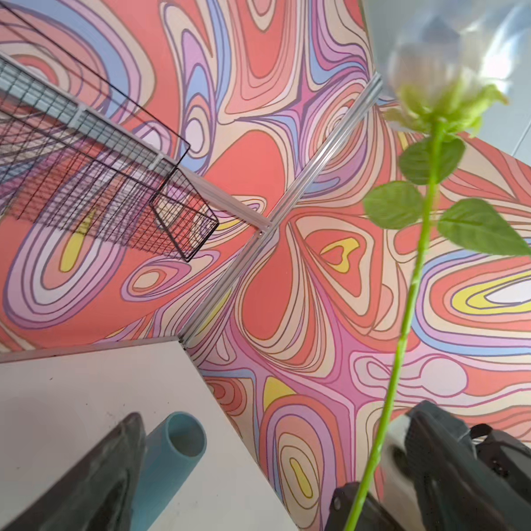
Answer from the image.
the teal cup at column 170, row 459 horizontal side vs hand:
left
axial distance tip to the teal cup at column 170, row 459:
176 millimetres
EE vertical move in image to aim at the teal cup at column 170, row 459:
down
